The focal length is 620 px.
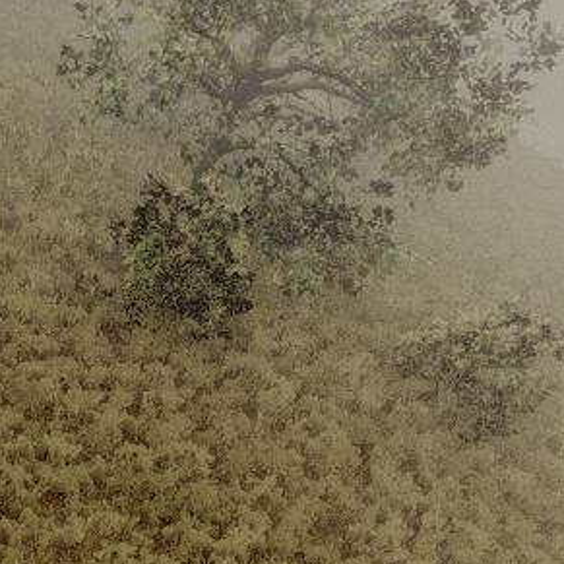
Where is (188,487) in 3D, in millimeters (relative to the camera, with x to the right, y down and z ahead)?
(-1231, 2732, 7872)

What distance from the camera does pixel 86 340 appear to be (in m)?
9.58

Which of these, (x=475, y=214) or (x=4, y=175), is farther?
(x=475, y=214)

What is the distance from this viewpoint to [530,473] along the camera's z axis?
1121 cm

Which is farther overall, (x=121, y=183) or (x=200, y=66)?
(x=200, y=66)

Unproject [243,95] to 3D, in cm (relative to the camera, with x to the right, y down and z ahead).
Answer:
(-95, -373, 1371)

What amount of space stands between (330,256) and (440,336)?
8.30 feet

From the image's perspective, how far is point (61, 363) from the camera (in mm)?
9063

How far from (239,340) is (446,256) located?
8824 millimetres

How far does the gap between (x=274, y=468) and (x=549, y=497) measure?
477 cm

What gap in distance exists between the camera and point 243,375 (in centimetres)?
1119

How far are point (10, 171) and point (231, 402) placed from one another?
686cm

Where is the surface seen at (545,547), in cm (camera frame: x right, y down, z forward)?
(420, 440, 1065)

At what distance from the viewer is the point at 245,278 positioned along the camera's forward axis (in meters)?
11.0

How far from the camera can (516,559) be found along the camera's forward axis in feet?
30.7

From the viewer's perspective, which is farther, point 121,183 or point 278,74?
point 121,183

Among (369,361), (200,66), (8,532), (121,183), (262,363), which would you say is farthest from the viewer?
(200,66)

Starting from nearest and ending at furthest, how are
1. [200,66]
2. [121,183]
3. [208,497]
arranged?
[208,497] → [121,183] → [200,66]

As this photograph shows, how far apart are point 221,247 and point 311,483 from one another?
391 cm

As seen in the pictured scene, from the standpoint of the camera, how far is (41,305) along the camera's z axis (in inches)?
383

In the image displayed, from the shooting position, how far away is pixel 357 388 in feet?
39.2
